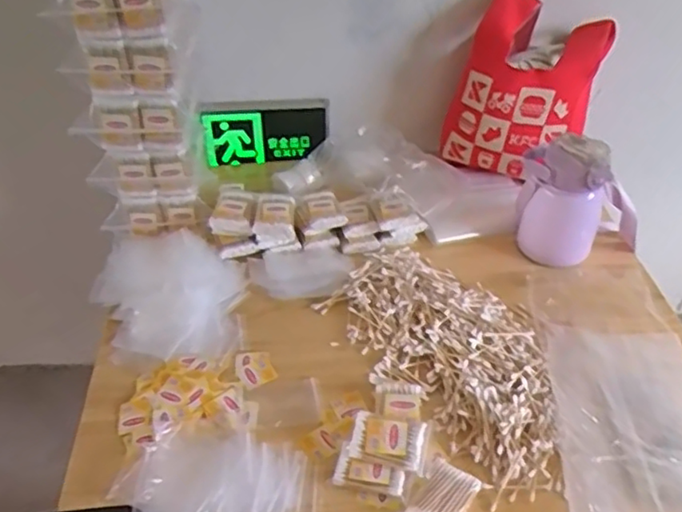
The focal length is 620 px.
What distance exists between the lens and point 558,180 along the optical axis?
0.834m

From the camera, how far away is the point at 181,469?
63.4cm

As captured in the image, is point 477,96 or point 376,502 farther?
point 477,96

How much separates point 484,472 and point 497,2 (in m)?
0.684

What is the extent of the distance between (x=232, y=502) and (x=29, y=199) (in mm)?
806

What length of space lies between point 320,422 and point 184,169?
1.349ft

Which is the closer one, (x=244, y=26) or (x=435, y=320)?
(x=435, y=320)

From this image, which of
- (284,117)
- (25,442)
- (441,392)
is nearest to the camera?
(441,392)

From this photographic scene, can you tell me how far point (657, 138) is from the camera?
128.3 centimetres

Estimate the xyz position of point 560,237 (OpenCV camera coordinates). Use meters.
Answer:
(0.304, -0.024, 0.871)

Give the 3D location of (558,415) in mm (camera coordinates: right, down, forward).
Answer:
(241, 177, 676)

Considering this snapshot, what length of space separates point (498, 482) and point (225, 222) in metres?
0.500

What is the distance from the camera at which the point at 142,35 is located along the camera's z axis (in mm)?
796

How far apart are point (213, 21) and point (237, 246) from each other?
326 millimetres

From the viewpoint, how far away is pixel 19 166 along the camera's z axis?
1096mm

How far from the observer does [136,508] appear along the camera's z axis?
616mm

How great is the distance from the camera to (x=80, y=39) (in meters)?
0.785

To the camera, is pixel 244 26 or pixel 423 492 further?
pixel 244 26

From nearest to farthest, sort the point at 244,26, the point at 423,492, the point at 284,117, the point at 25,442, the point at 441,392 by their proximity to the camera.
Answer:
the point at 423,492, the point at 441,392, the point at 244,26, the point at 284,117, the point at 25,442

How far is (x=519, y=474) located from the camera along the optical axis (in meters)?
0.627

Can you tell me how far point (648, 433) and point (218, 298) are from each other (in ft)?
1.776

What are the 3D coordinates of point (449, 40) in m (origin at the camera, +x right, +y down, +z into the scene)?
(0.176, -0.345, 1.049)

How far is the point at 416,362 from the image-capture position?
29.35 inches
